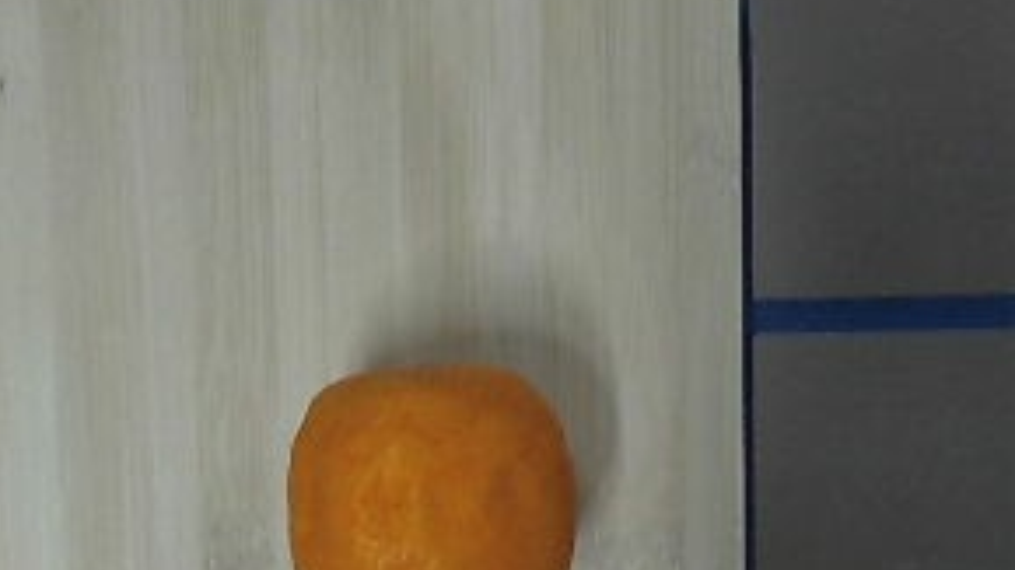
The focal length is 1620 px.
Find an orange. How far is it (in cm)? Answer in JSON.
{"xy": [428, 487], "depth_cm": 35.5}
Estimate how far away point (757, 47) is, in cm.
40.2
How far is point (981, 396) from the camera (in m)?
0.422
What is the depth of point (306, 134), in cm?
38.8
